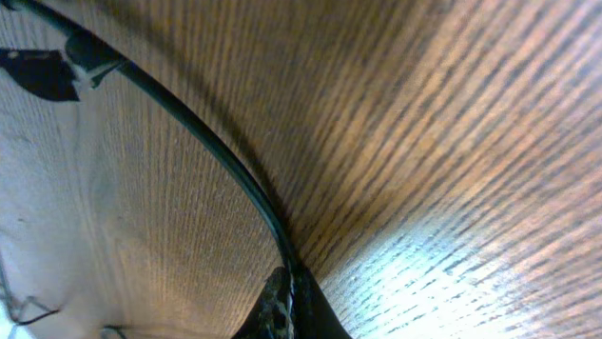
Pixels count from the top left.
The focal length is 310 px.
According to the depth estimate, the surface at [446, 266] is 6.7 cm from the camera.
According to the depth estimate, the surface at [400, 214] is 6.4 cm from the camera.
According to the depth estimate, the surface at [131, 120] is 8.6 cm from the camera.
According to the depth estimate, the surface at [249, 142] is 7.1 cm from the camera.
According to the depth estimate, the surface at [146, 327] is 21.0 cm from the camera.
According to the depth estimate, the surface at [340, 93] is 5.5 cm from the camera.
